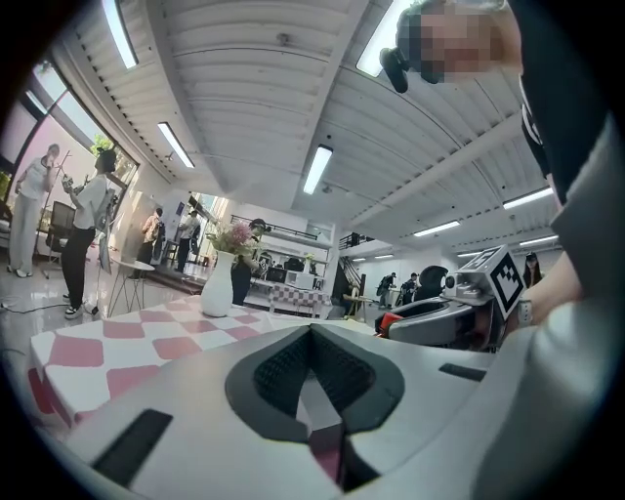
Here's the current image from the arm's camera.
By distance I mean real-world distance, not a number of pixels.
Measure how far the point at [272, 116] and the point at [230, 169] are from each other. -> 1.83 meters.
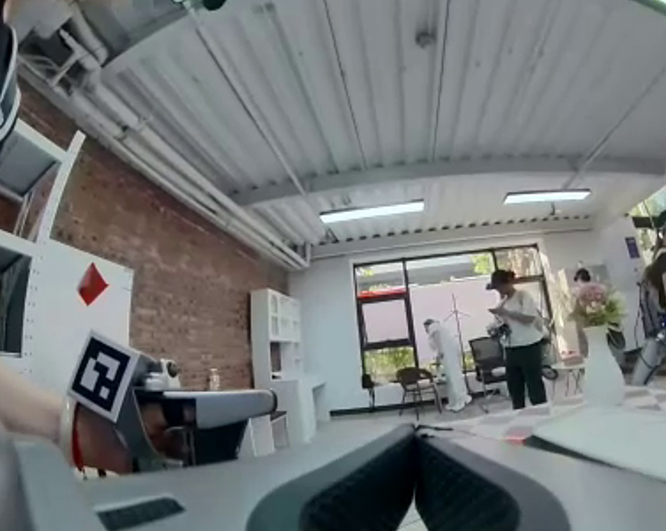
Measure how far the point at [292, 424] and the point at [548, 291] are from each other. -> 4.45 meters.
